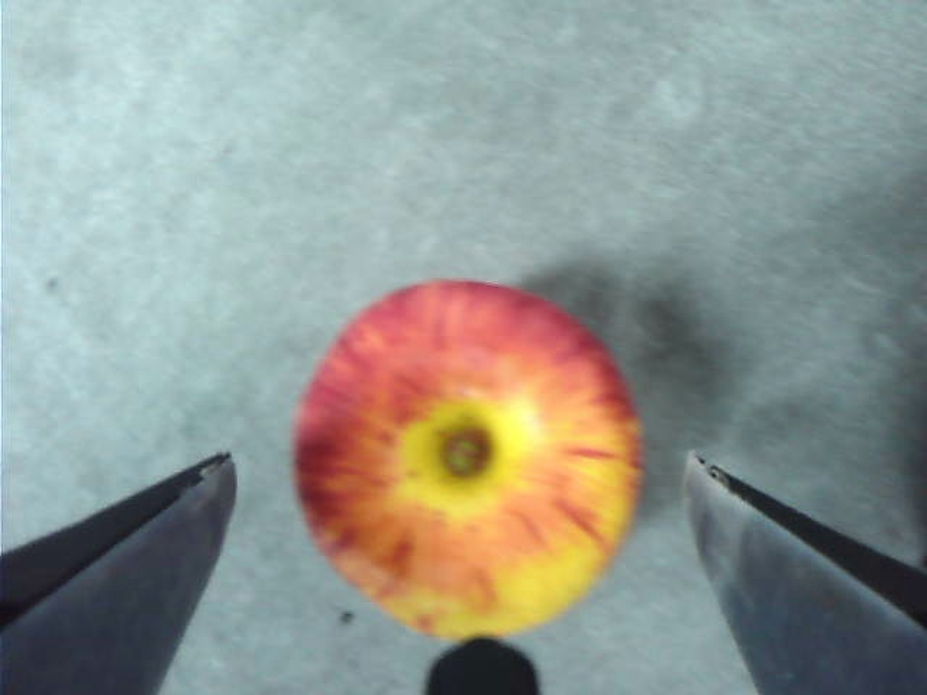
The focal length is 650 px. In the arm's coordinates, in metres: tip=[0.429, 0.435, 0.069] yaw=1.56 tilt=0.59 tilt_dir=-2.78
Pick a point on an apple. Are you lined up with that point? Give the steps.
Apple: pixel (468, 456)
Where the gripper would land: (474, 471)
Offset right in the image ≈ 0.003 m
Offset up in the image ≈ 0.003 m
Image right, in the arm's axes = (cos(yaw), sin(yaw)) = (cos(1.56), sin(1.56)) = (0.011, 1.000)
Image up, in the arm's axes = (-sin(yaw), cos(yaw)) = (-1.000, 0.011)
Move = offset right · image right + offset up · image up = 0.003 · (0.011, 1.000) + 0.003 · (-1.000, 0.011) = (-0.003, 0.003) m
Goal = tip + move = (0.429, 0.435) + (-0.003, 0.003) = (0.426, 0.438) m
Length of the move = √((-0.003)² + 0.003²) = 0.004 m
Lined up (within 0.02 m)? 0.004 < 0.02, so yes
